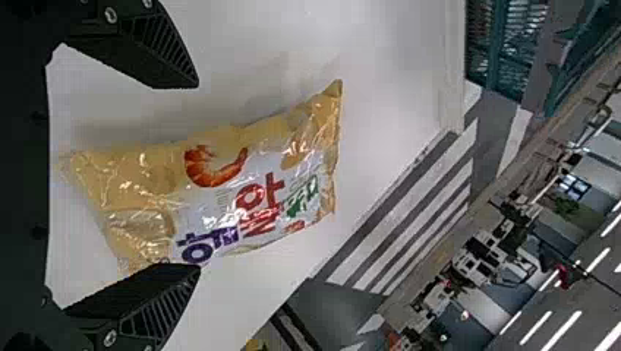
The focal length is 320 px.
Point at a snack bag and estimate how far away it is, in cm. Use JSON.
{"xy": [204, 196], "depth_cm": 25.4}
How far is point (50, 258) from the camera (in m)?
0.275
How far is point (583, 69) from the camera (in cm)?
47.5
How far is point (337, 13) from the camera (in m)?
0.314
